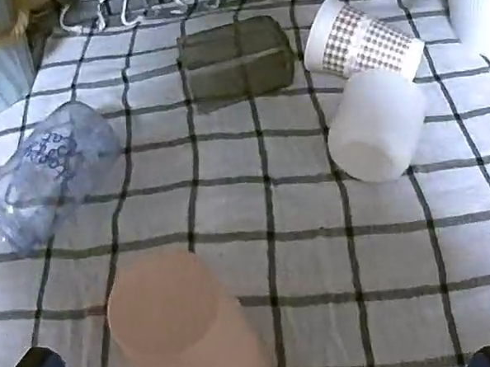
(1) Is the white cup located at (x=374, y=134) thinner than 4 in across? (yes/no)
Solution: yes
(2) In image coordinates, must the white cup located at (x=374, y=134) move up or down to reach the patterned paper cup located at (x=347, y=44)?
Solution: up
(3) Holding the camera still, in which sideways direction must the white cup located at (x=374, y=134) be moved to be centred in the image?
Solution: left
(4) Does the patterned paper cup located at (x=347, y=44) have to shift right or left so it's in the horizontal middle of the photo?
Solution: left
